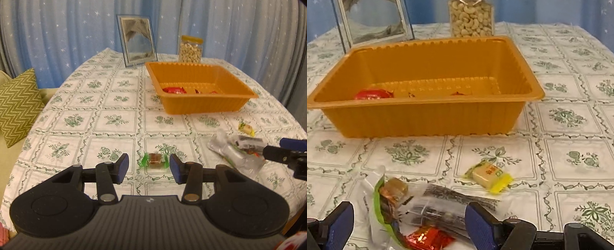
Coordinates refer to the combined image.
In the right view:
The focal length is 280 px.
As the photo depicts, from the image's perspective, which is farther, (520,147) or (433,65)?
(433,65)

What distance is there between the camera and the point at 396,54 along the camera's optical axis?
1.490 feet

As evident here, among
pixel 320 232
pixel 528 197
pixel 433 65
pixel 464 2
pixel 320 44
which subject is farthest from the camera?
pixel 320 44

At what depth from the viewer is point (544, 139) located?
32.9cm

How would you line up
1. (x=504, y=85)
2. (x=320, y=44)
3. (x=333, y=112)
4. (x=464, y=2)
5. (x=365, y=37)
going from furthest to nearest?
(x=320, y=44), (x=365, y=37), (x=464, y=2), (x=504, y=85), (x=333, y=112)

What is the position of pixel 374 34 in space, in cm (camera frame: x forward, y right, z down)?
(59.5, -18.7, -20.6)

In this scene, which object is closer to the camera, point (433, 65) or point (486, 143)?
point (486, 143)

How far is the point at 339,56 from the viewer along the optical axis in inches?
24.15

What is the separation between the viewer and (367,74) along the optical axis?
46.0cm

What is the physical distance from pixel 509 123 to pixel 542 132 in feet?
0.16

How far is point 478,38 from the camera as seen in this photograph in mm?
451

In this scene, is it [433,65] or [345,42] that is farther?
[345,42]

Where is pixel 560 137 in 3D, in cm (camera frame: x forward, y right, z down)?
(33.1, 12.2, 1.4)

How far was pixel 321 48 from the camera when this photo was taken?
683mm

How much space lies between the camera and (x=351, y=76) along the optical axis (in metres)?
0.41

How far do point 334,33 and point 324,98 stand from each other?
0.55 meters

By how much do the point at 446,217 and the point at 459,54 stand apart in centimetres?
30.6

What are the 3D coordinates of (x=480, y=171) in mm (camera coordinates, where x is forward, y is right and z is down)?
(271, 19, 44)

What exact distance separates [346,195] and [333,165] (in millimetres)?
55

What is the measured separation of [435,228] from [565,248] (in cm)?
14.7

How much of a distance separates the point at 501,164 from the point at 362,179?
14.4 centimetres

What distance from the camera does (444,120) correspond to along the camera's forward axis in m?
0.32

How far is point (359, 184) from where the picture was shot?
27.1 cm
